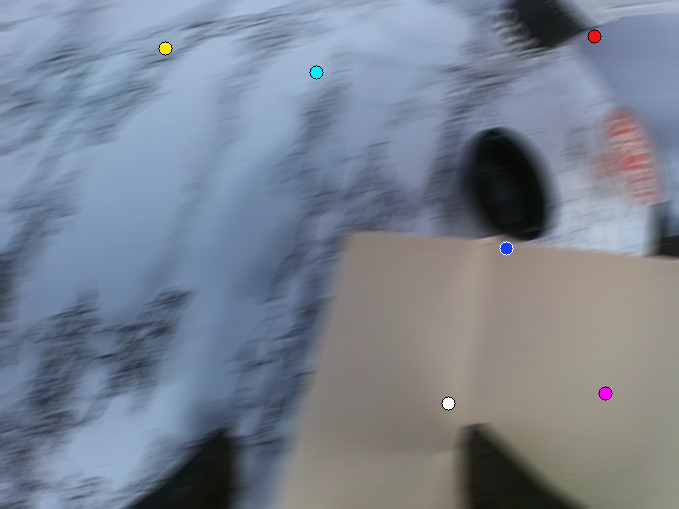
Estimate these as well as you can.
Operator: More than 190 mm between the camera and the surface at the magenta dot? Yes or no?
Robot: no
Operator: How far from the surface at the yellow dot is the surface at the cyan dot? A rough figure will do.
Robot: around 104 mm
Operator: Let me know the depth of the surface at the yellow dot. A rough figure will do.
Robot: around 184 mm
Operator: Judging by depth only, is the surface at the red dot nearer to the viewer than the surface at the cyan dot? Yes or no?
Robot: no
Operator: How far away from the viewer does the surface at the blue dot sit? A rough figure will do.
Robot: around 112 mm
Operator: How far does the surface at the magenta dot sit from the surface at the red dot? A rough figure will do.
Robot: around 593 mm
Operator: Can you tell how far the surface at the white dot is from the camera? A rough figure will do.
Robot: around 106 mm
